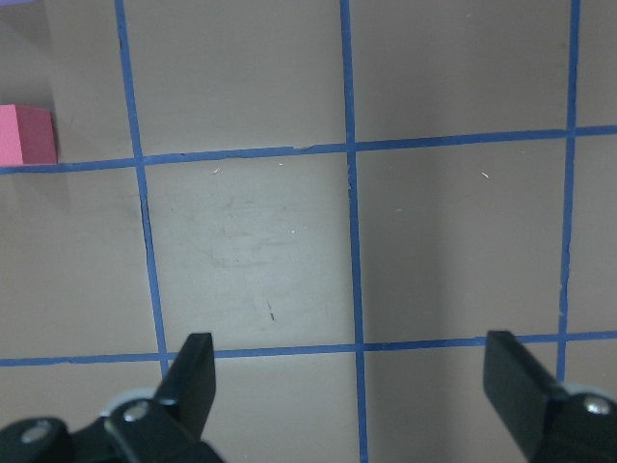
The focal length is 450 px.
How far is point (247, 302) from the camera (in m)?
0.537
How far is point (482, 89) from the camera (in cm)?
48.5
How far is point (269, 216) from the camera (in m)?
0.517
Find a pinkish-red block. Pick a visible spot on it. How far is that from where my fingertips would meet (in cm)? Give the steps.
Where the fingertips would meet: pixel (348, 339), depth: about 15.9 cm
Pinkish-red block: pixel (26, 132), depth: about 46.1 cm
Ahead = object depth - fingertip depth = 46.1 - 15.9 = 30.2 cm
Right of the fingertips: about -30.9 cm
Down from the fingertips: about -13.9 cm
Distance = sqrt(ahead^2 + right^2 + down^2) = sqrt(30.2^2 + (-30.9)^2 + (-13.9)^2) = 45.4 cm
